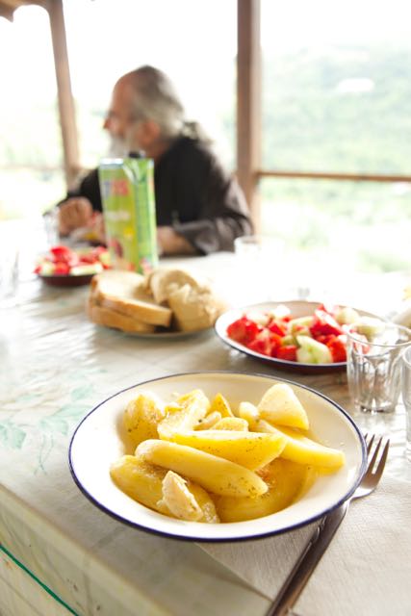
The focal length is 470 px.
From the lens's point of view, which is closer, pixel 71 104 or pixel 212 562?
pixel 212 562

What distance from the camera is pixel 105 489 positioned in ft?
1.49

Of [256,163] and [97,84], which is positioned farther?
[97,84]

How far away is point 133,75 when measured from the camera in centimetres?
214

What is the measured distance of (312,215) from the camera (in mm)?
3809

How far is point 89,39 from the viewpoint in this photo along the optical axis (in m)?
4.18

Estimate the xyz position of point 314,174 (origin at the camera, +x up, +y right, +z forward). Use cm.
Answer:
(81, 66, 287)

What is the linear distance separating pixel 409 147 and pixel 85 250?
271cm

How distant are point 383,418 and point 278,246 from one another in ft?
2.25

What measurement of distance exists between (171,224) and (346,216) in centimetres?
190

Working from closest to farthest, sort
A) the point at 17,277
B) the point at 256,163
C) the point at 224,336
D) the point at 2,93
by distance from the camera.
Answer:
the point at 224,336 < the point at 17,277 < the point at 256,163 < the point at 2,93

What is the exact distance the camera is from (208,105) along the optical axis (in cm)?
368

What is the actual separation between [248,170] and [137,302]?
2.38 m

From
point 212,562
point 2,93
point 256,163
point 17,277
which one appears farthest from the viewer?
point 2,93

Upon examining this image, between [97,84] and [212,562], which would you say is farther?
[97,84]

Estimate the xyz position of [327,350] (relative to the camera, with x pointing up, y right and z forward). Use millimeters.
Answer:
(-71, 203, 782)

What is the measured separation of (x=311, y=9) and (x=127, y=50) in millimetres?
1620

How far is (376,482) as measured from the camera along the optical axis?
1.72 feet

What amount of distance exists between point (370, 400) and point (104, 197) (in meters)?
0.87

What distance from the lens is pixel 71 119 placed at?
171 inches

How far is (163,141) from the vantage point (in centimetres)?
227

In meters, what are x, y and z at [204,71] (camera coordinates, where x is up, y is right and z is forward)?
(1.80, -0.01, 3.58)

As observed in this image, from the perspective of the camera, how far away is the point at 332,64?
3.43 meters
